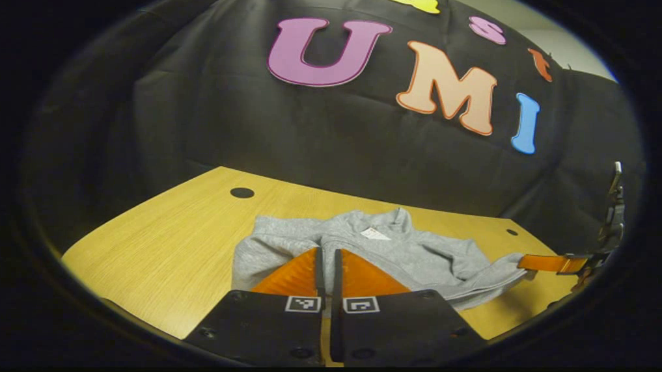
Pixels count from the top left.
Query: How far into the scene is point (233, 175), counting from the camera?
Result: Somewhere near 53.4 centimeters.
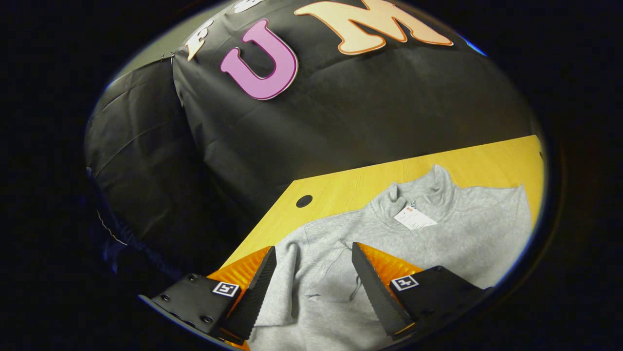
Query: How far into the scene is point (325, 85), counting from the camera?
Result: Somewhere near 32.6 centimeters.
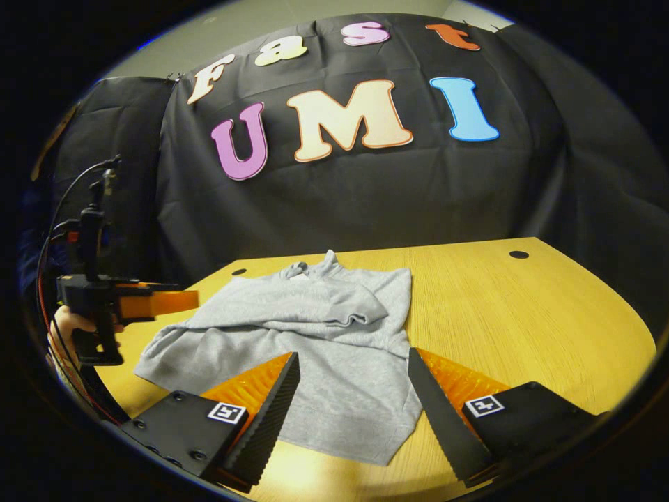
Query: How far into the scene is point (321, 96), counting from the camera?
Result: Somewhere near 56.4 centimeters.
